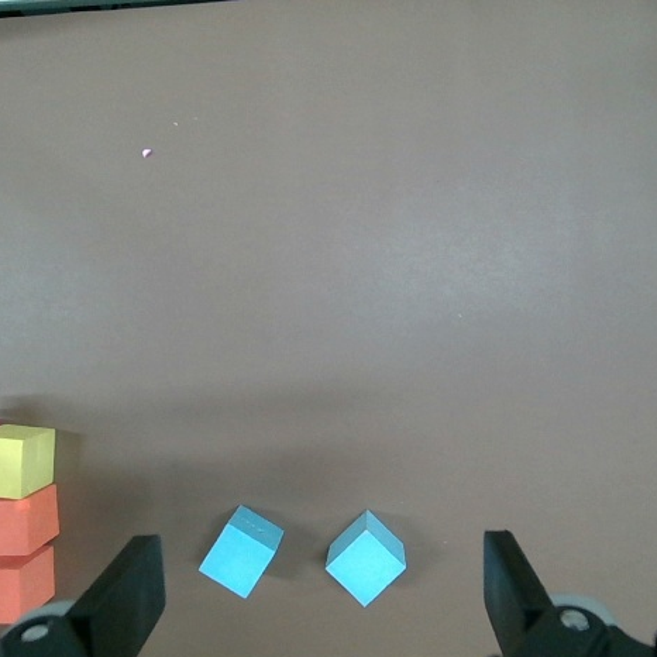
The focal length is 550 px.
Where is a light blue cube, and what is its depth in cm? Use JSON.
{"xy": [247, 546], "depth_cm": 56.6}
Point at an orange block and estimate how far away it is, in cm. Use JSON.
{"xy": [9, 527], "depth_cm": 56.5}
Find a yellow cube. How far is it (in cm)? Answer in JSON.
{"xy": [11, 457], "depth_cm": 56.2}
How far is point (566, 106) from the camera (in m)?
0.59
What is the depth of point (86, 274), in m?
0.61
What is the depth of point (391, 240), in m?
0.60
